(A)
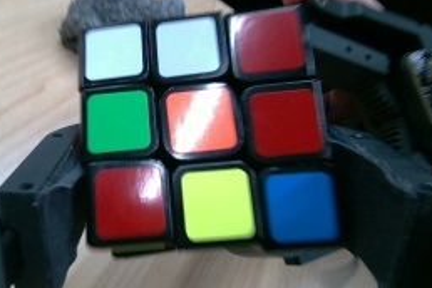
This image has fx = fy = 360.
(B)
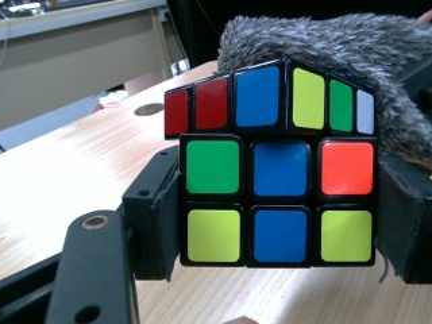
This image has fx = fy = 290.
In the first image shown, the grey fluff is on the left.
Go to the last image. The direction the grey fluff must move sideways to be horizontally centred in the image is left.
